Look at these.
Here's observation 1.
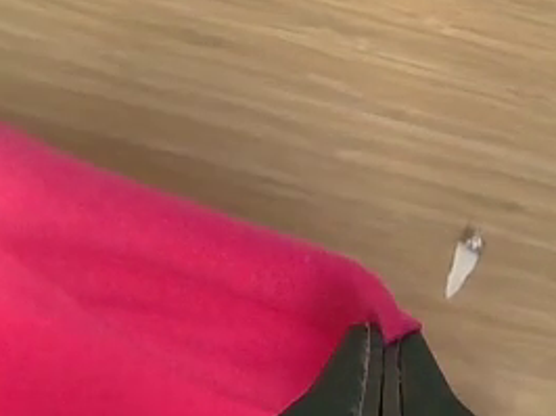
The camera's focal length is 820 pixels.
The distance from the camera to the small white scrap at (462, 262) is 35 centimeters.
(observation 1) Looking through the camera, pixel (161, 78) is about 38 centimeters away.
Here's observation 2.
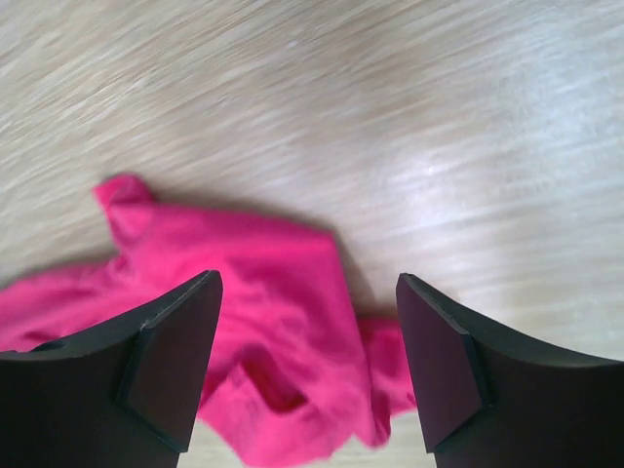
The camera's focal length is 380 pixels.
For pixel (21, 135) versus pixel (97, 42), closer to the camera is pixel (97, 42).
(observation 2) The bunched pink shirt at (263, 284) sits 26 centimeters from the camera.
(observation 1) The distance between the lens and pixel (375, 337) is 14 centimeters.
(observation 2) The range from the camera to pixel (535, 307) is 24 centimeters.
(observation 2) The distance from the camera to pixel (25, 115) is 27 centimeters.
